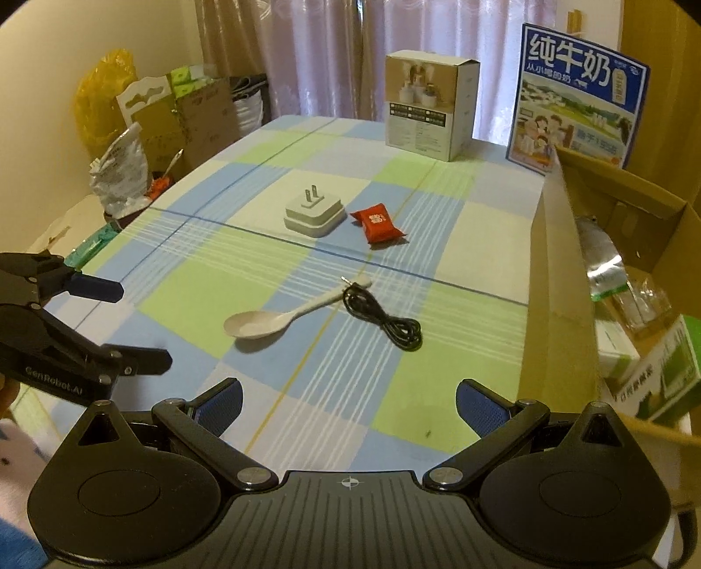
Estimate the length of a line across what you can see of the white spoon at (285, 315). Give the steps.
True size ≈ 10.0 cm
Edges: (225, 332), (326, 305)
Size in the image = √((326 - 225)² + (332 - 305)²) = 105 px
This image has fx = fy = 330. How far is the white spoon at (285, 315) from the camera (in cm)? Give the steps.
Distance = focal length · true size / size in the image = 330 · 10.0 / 105 = 31.4 cm
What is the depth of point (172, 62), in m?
1.322
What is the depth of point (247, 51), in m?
1.333
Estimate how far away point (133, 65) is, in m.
0.976
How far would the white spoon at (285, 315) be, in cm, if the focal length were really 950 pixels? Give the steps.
Distance = focal length · true size / size in the image = 950 · 10.0 / 105 = 90.5 cm
